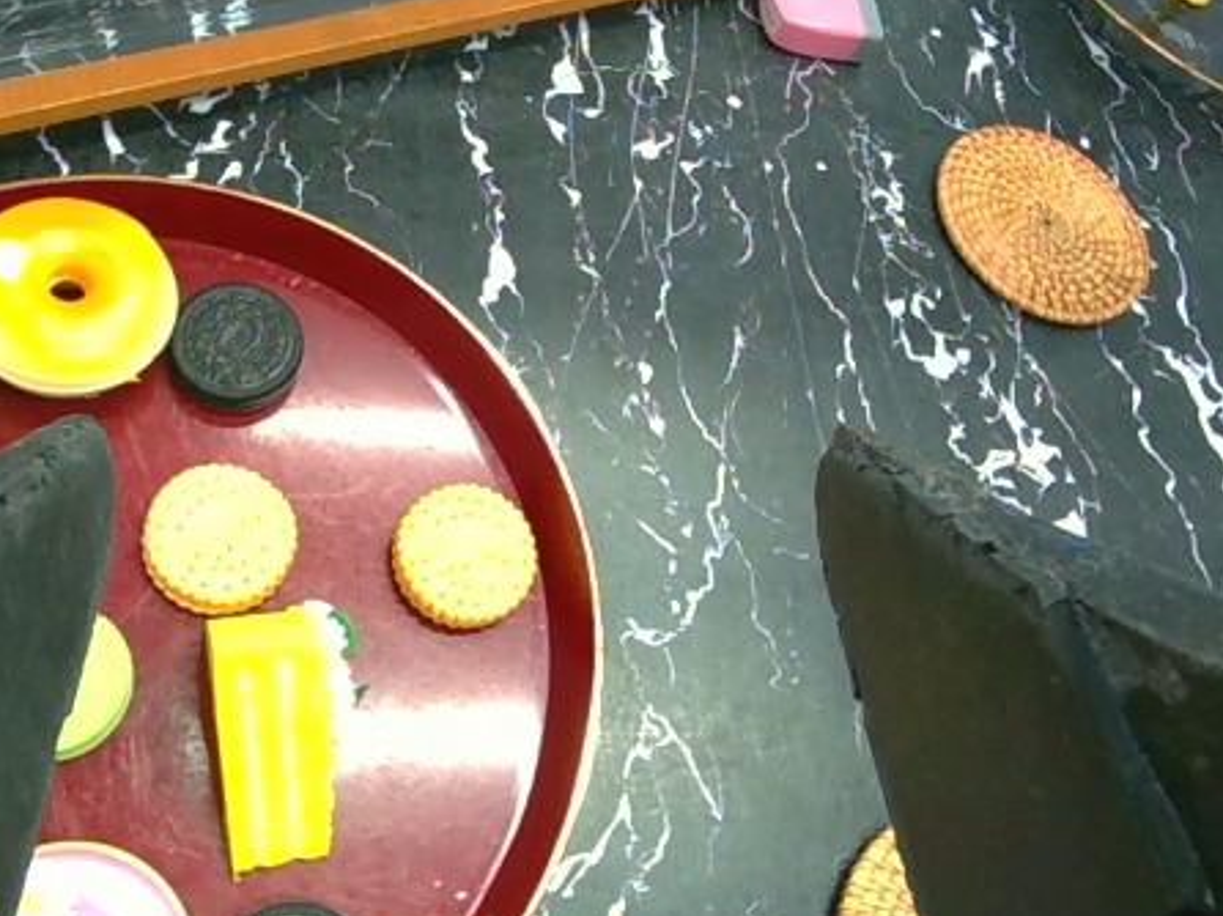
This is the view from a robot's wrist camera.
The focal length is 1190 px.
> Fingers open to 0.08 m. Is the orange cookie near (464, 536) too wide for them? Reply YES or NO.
NO
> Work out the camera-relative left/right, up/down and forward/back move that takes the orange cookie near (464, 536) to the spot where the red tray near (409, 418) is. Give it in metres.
0.020 to the left, 0.036 up and 0.028 forward
